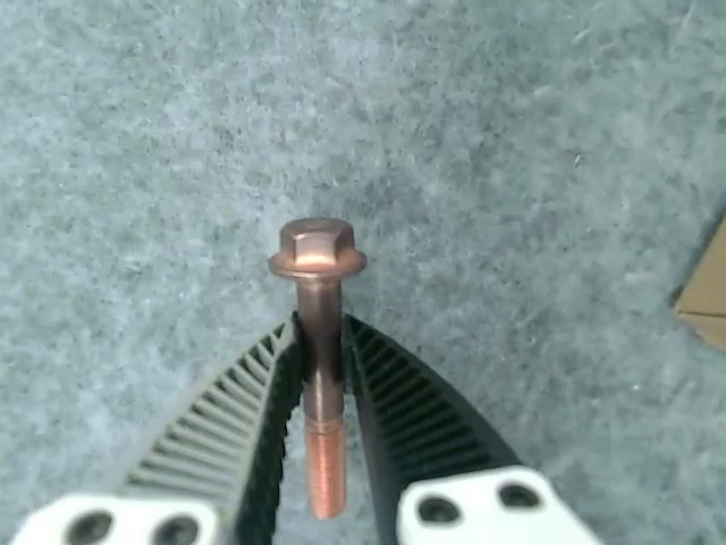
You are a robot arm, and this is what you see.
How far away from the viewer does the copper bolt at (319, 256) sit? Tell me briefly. It's roughly 10.6cm from the lens.
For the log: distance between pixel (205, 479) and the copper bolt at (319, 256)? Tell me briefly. Roughly 4.7cm in a straight line.
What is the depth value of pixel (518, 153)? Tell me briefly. Its depth is about 15.0cm.
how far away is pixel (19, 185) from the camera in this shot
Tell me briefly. Looks like 13.6cm.
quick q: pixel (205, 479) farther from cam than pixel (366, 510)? no
